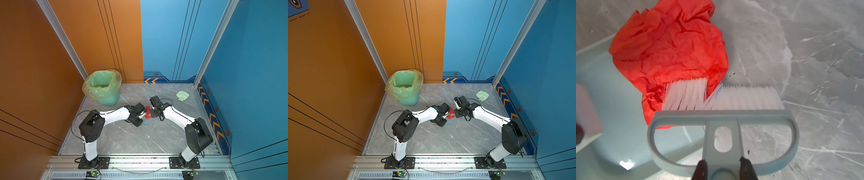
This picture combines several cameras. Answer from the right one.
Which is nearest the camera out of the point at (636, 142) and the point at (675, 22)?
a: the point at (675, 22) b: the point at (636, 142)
a
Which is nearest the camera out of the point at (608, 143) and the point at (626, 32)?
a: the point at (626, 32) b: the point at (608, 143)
a
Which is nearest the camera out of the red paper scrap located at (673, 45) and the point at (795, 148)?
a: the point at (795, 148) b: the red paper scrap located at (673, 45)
a
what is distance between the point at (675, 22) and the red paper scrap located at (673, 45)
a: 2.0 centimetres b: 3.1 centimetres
a
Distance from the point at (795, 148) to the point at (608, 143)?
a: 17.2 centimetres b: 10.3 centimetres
a
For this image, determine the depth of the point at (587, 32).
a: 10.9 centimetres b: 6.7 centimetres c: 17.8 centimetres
c
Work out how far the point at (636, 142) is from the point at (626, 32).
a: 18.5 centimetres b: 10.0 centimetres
b
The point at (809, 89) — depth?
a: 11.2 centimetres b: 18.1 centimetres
b
